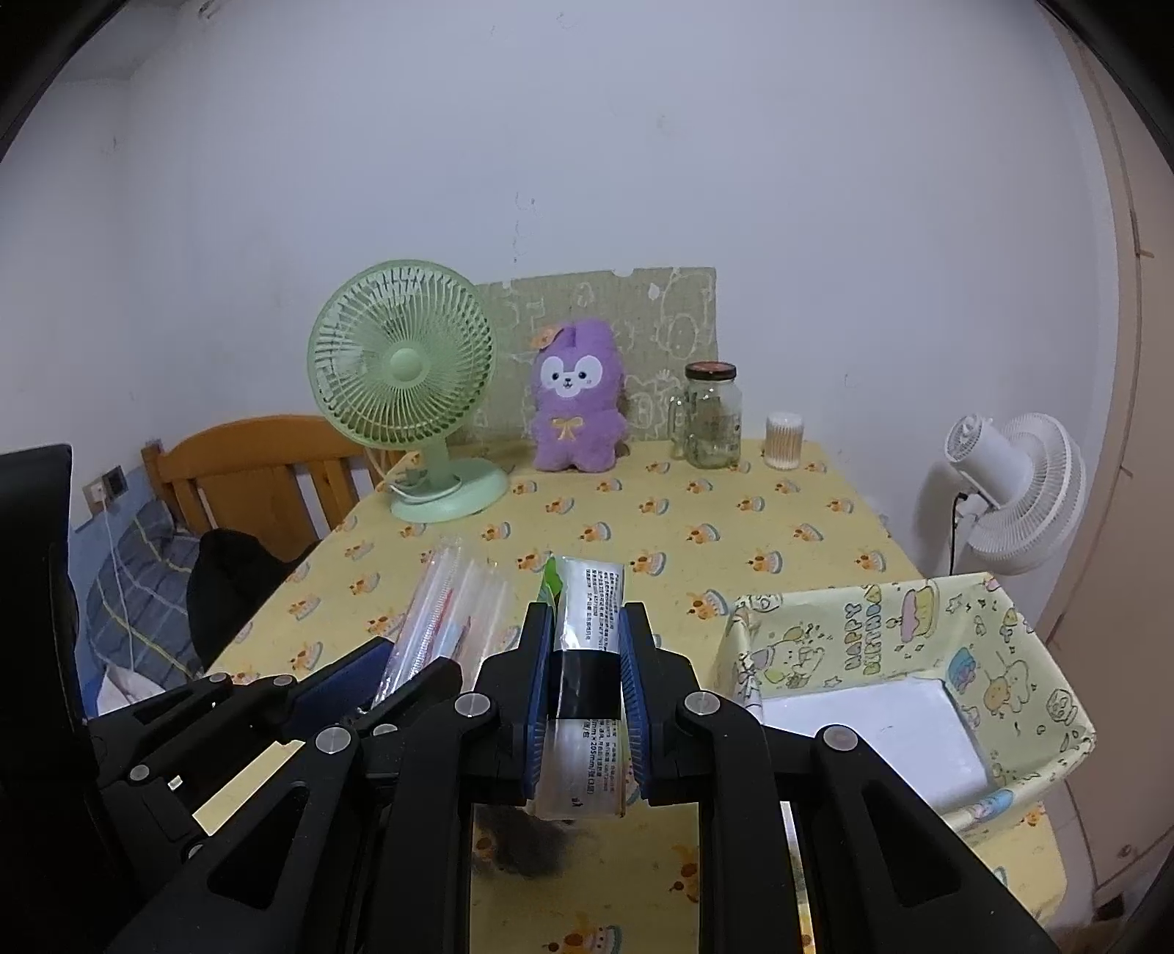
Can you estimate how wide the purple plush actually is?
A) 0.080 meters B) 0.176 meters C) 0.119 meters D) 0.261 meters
C
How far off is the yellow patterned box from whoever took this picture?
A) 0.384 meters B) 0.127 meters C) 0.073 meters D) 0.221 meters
D
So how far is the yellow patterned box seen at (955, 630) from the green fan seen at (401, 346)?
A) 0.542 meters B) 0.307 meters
A
